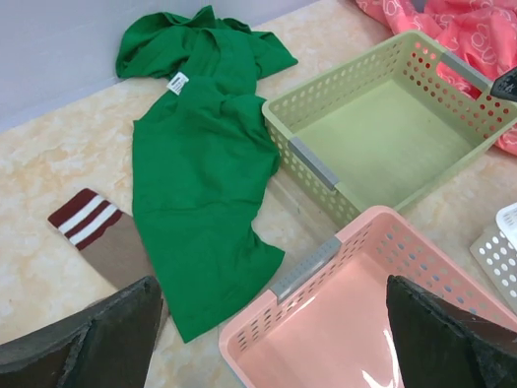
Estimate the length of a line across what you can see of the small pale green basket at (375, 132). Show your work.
True size ≈ 30.2 cm
Edge pixels: (292, 177), (487, 78)
Apparent size = √((487 − 292)² + (177 − 78)²) = 219 px
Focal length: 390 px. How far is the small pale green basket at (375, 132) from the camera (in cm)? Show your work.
Depth = focal length × true size / apparent size = 390 × 30.2 / 219 = 53.8 cm
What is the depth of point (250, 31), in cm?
62.3
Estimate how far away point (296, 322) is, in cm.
39.9
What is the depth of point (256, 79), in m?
0.58
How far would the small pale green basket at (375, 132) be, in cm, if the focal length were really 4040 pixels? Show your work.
Depth = focal length × true size / apparent size = 4040 × 30.2 / 219 = 557.1 cm
